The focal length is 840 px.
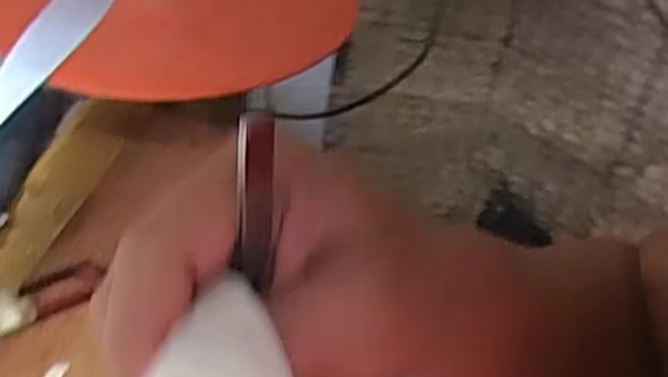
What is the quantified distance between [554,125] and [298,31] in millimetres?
600

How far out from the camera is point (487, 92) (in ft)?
3.78

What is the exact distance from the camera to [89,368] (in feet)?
1.41

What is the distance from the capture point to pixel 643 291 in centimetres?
39.0

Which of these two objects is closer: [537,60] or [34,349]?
[34,349]

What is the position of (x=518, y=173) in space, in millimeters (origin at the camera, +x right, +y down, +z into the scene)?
(254, -20, 1175)

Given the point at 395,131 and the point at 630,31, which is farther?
the point at 395,131

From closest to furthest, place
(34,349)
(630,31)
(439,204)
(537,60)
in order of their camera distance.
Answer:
(34,349) < (630,31) < (537,60) < (439,204)

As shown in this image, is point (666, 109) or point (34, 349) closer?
point (34, 349)

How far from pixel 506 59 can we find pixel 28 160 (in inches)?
28.47

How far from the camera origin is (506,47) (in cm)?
110.9

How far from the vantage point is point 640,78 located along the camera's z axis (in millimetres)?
995

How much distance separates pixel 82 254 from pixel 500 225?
764 millimetres

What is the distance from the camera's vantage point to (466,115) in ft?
3.83

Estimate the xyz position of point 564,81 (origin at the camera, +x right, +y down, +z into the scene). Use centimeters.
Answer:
(29.2, -13.5, 108.3)

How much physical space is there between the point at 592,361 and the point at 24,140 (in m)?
0.36

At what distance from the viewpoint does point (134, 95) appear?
45.0 centimetres

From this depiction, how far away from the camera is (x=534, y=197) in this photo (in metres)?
1.12

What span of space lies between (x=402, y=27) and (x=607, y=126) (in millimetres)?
290

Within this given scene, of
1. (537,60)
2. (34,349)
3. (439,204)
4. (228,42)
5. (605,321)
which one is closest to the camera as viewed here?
(605,321)

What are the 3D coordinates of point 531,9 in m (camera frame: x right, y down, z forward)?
(0.243, -0.221, 1.053)

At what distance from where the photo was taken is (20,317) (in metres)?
0.43

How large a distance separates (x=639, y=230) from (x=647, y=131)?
0.14 m
